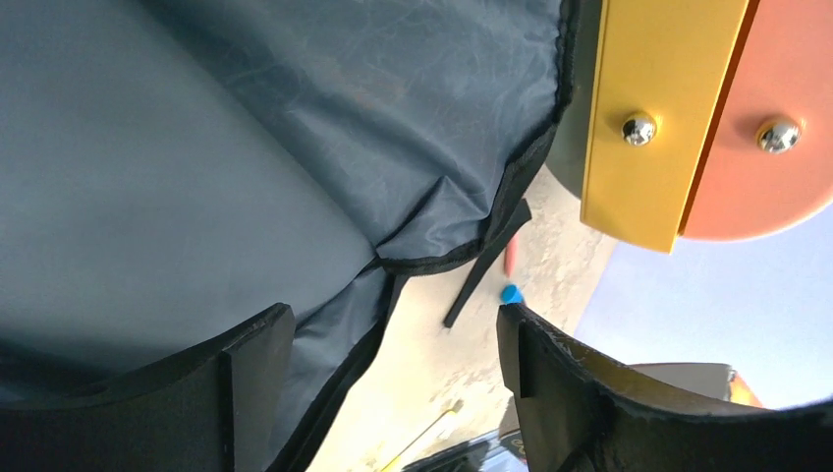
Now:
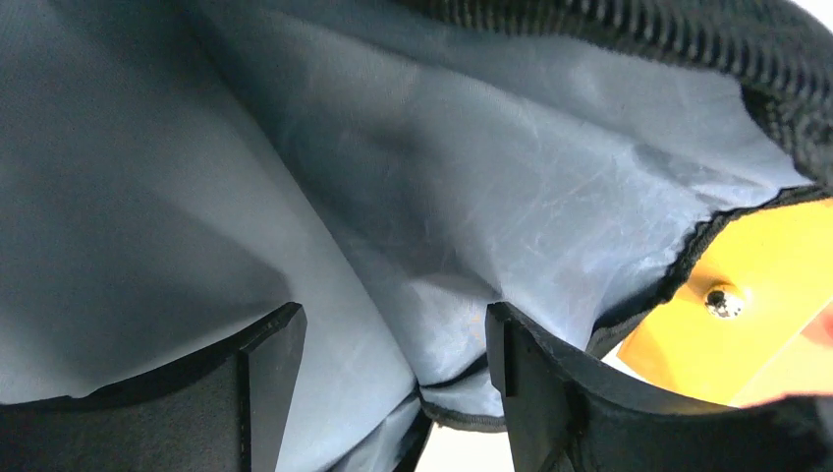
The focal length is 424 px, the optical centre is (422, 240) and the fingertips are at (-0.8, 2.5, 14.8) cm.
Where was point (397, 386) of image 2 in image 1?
[353, 249]
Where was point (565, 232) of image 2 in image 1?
[409, 56]
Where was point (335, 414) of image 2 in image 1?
[298, 268]
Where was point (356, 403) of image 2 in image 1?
[315, 260]
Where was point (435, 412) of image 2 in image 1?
[391, 266]
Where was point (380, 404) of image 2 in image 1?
[342, 265]
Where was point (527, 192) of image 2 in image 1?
[354, 19]
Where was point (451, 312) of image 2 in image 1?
[348, 144]
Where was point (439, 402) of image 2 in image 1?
[391, 255]
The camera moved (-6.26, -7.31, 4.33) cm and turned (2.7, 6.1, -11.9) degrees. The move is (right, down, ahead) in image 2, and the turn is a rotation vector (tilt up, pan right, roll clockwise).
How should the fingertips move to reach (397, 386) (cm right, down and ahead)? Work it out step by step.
Same point in image 1: (353, 249)
Lens distortion: small
With the camera's turn undone = (353, 249) rotated by (-2.7, -6.1, 11.9) degrees = (303, 250)
Shift in y = 250 - 386 = -136 px
Pixels from centre = 250 - 240 = 10 px
Depth = (focal length * move down - pixels from centre * move ahead) / shift = (424 * (-7.31) - 10 * 4.33) / (-136) = (-3099.44 - 43.3) / (-136) = -3142.74 / (-136) = 23.1 cm
Right of the camera = (x - centre x) * depth / focal length = (397 - 422) * 23.1 / 424 = -1.4 cm
Down from the camera = (y - centre y) * depth / focal length = (386 - 240) * 23.1 / 424 = 8.0 cm
From the fingertips = (right, down, depth) - fingertips = (-1.4, 8.0, 23.1) - (-0.8, 2.5, 14.8) = (-0.6, 5.5, 8.3) cm
Between the fingers? no
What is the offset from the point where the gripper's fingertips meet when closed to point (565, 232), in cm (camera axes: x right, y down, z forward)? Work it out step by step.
Same point in image 1: (409, 56)
Lens distortion: small
With the camera's turn undone = (409, 56) rotated by (-2.7, -6.1, 11.9) degrees = (400, 75)
Shift in x = 400 - 565 = -165 px
Pixels from centre = 400 - 422 = -22 px
Depth = (focal length * move right - pixels from centre * move ahead) / shift = (424 * (-6.26) - (-22) * 4.33) / (-165) = (-2654.24 - (-95.26)) / (-165) = -2558.98 / (-165) = 15.5 cm
Right of the camera = (x - centre x) * depth / focal length = (565 - 422) * 15.5 / 424 = 5.2 cm
Down from the camera = (y - centre y) * depth / focal length = (232 - 240) * 15.5 / 424 = -0.3 cm
From the fingertips = (right, down, depth) - fingertips = (5.2, -0.3, 15.5) - (-0.8, 2.5, 14.8) = (6.0, -2.8, 0.7) cm
Between the fingers? no
